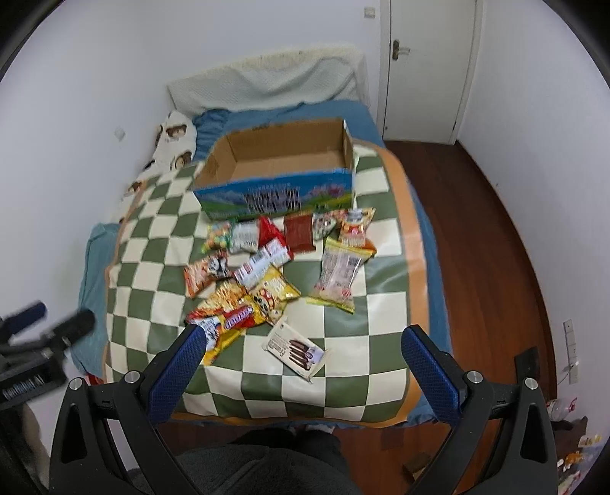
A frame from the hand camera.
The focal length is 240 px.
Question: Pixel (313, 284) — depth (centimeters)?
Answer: Looks like 42.9 centimeters.

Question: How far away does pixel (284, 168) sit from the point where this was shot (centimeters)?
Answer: Roughly 59.3 centimeters from the viewpoint.

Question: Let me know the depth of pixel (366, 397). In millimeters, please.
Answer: About 360 millimeters from the camera.

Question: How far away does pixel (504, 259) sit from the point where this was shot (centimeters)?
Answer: It's 116.3 centimeters away.

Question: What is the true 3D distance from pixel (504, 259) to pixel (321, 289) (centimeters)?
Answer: About 152.2 centimeters.

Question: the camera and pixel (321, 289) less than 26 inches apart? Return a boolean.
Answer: true

